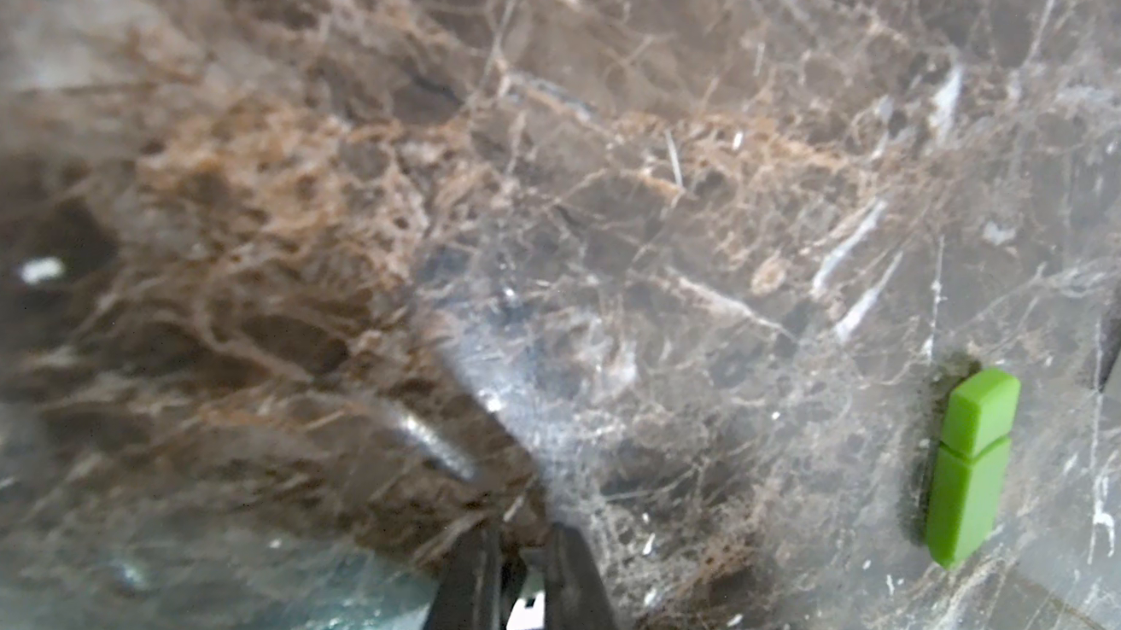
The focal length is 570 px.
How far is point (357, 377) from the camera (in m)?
0.079
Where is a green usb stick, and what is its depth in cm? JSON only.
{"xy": [972, 458], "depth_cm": 15.4}
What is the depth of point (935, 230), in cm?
13.1
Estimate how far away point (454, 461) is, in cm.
9.0
